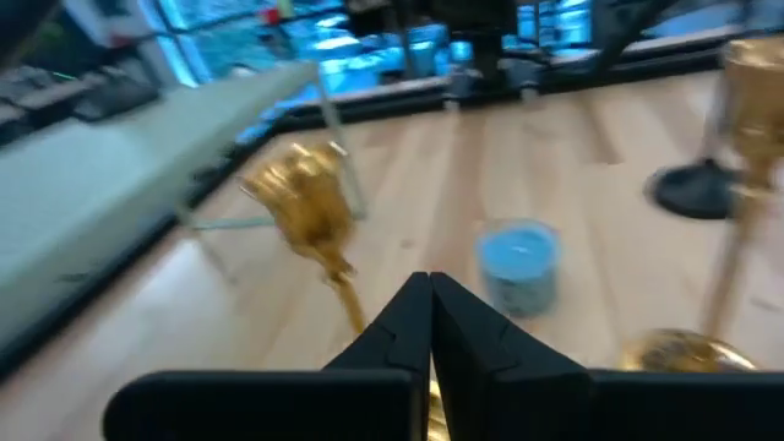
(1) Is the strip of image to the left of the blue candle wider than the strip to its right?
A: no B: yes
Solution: B
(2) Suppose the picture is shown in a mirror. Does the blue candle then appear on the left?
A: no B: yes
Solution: B
